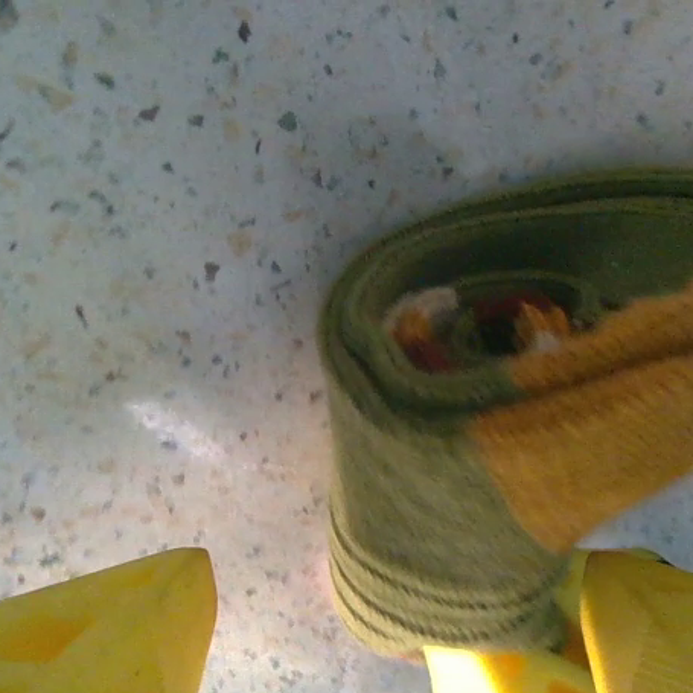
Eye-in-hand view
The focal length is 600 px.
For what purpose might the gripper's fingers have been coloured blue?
They are yellow, not blue.
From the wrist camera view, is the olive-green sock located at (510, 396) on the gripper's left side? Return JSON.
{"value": false}
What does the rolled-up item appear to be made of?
Knitted fabric
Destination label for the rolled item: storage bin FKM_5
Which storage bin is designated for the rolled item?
Storage bin FKM_5
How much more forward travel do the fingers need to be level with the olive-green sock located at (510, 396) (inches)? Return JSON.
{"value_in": 0.2}
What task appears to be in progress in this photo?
The gripper appears to be handling a rolled-up item on a speckled surface, either picking it up or setting it down.
